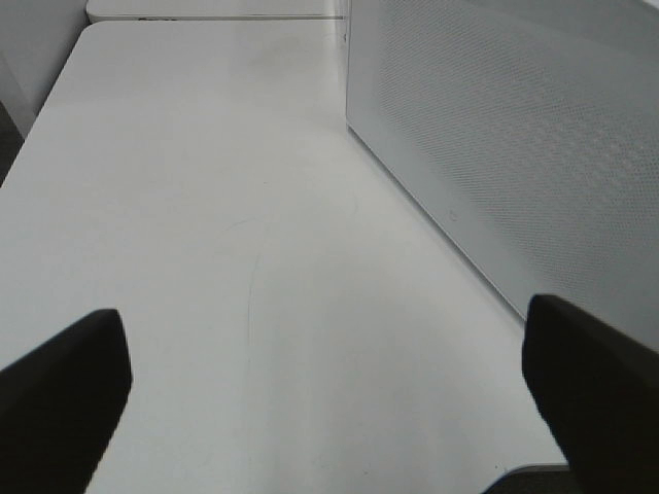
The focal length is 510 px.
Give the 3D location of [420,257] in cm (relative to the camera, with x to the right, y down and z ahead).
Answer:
(8.1, 2.9, 44.1)

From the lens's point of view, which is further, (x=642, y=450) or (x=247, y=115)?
(x=247, y=115)

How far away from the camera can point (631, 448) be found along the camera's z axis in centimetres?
8.5

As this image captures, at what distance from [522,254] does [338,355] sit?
15.4 cm

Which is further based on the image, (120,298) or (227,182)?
(227,182)

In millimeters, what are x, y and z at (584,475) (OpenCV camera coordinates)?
(50, 49, 100)

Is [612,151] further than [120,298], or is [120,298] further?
[120,298]

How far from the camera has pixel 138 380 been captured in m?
0.37

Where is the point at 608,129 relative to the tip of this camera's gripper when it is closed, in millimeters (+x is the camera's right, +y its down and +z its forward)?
(148, -82, 150)

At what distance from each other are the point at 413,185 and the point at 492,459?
23.7 centimetres

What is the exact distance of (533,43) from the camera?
11.60 inches

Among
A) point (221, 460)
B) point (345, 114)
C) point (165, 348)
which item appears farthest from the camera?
point (345, 114)

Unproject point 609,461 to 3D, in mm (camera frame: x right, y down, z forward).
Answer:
(50, 42, 92)

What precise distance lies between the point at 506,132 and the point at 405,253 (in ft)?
0.47

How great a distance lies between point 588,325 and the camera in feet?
0.33

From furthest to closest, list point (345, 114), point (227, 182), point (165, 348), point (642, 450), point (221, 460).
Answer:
1. point (345, 114)
2. point (227, 182)
3. point (165, 348)
4. point (221, 460)
5. point (642, 450)

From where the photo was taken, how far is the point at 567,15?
26.9 cm

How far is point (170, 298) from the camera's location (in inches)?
16.34

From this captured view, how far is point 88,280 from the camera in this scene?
0.43m

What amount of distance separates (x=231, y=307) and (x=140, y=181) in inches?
7.08

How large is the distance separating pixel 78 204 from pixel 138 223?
0.07m

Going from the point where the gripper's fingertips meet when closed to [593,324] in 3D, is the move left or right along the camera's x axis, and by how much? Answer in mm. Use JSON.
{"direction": "right", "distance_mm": 53}

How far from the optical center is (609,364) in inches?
3.55

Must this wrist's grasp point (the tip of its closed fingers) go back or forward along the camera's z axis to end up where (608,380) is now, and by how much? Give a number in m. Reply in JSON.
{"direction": "back", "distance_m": 0.030}

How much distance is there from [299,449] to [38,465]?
0.28m

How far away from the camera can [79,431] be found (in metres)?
0.10

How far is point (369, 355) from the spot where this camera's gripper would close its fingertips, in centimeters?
27.1
